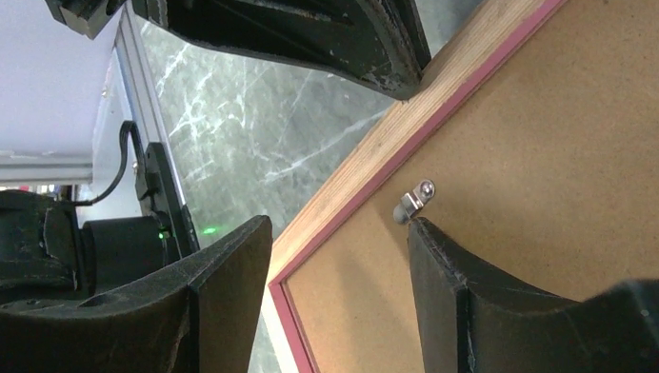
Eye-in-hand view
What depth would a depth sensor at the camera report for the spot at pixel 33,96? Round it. about 54 cm
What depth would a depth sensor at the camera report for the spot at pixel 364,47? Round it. about 12 cm
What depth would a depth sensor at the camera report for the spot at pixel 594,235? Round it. about 11 cm
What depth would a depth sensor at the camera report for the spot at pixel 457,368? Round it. about 8 cm
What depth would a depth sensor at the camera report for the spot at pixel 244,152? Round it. about 28 cm
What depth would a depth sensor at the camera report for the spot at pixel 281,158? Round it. about 24 cm
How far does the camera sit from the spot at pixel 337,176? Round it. about 17 cm
